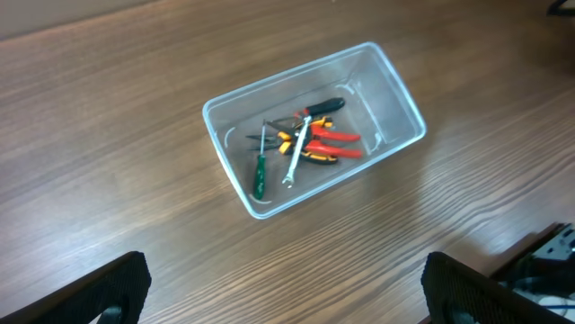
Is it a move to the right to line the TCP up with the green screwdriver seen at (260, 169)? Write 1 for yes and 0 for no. 0
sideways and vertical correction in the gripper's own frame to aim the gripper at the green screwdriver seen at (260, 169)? 45 mm left / 149 mm down
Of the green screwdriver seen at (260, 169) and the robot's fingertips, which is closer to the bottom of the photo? the robot's fingertips
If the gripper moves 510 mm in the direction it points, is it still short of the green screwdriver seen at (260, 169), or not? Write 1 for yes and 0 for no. 0
